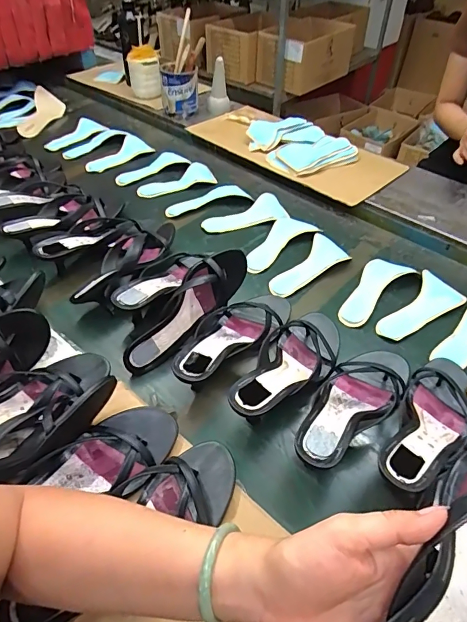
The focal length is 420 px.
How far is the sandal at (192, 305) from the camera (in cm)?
61.5
